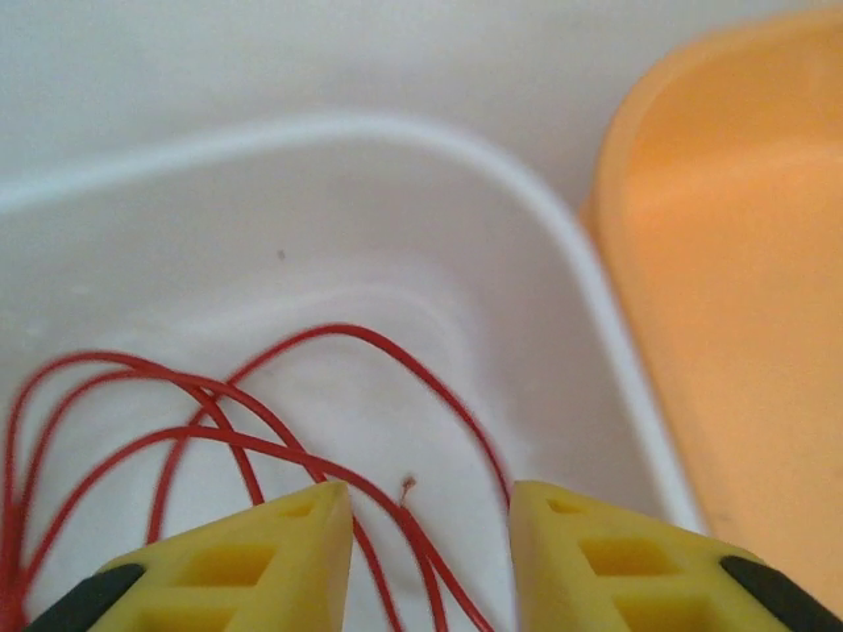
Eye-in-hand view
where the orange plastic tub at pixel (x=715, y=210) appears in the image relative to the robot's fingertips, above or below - Above.
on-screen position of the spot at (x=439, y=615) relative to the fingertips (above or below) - Below.
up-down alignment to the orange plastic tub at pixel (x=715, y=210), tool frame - 3 centimeters up.
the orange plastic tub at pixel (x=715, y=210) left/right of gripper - Right.
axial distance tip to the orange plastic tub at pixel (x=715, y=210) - 10 centimeters.
